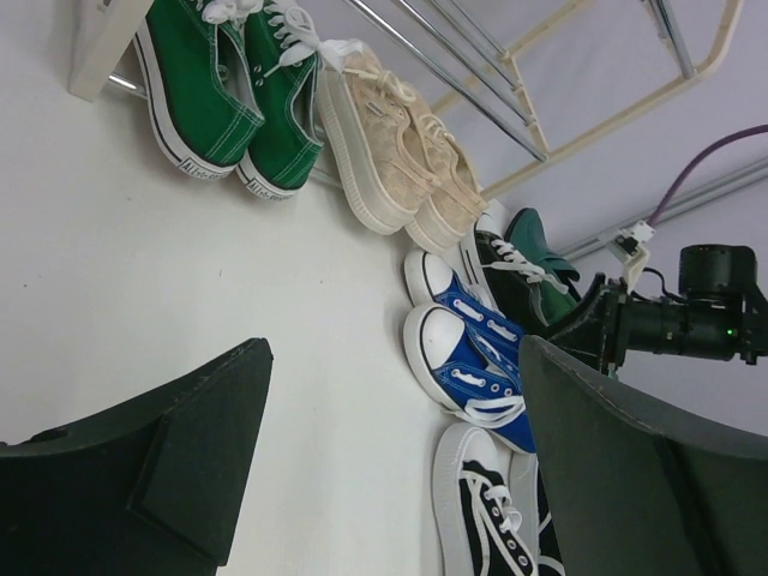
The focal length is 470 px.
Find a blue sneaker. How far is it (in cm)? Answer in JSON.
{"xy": [460, 369], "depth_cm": 50.4}
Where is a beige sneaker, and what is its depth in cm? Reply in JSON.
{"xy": [375, 135], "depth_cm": 47.9}
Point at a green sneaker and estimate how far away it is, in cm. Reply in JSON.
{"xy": [187, 42], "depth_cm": 34.2}
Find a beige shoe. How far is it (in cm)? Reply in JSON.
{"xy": [444, 219], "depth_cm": 54.0}
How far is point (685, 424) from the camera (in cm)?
7.8
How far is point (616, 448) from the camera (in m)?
0.083
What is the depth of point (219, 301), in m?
0.372
